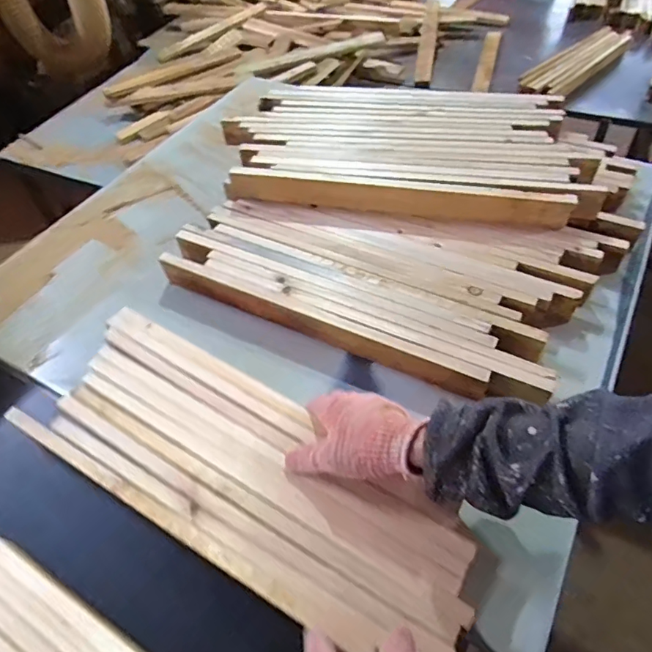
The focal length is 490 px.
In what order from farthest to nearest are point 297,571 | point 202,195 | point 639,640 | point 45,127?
point 45,127 → point 639,640 → point 202,195 → point 297,571

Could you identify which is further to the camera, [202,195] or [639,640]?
[639,640]

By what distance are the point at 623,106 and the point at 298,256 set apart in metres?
1.248

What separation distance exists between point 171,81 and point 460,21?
1.070 m

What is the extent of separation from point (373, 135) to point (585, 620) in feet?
4.362

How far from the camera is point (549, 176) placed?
27.52 inches

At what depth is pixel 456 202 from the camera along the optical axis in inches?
28.06

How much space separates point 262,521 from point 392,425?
0.539ft

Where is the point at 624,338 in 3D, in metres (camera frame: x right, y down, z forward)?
(0.408, 0.017, 0.667)

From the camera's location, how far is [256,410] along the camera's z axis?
56.0cm

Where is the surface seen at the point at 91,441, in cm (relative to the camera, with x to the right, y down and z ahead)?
(-26.6, 13.1, 55.4)

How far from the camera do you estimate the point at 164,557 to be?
592 millimetres

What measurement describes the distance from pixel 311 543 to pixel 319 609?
2.20 inches

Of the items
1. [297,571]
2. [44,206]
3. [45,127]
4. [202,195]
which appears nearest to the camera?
[297,571]

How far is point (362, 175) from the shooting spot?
2.468 feet

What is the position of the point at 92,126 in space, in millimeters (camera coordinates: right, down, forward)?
(-749, -641, 1568)

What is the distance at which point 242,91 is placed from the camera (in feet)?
3.433

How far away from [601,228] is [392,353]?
389 mm

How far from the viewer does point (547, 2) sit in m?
2.058

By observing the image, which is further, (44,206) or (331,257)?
(44,206)

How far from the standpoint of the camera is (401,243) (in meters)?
0.709

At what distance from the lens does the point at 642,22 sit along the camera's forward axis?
1707 mm

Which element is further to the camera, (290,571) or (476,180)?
(476,180)
